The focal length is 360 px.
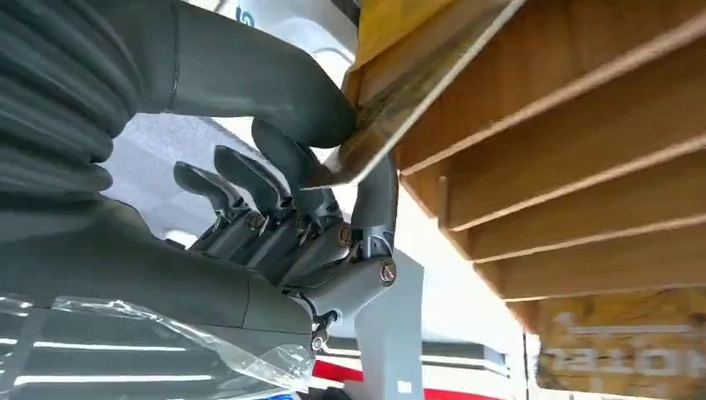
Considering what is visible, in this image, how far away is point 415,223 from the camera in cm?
33.7

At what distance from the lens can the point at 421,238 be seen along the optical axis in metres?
0.366

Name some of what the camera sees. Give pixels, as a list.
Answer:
- card (400, 108)
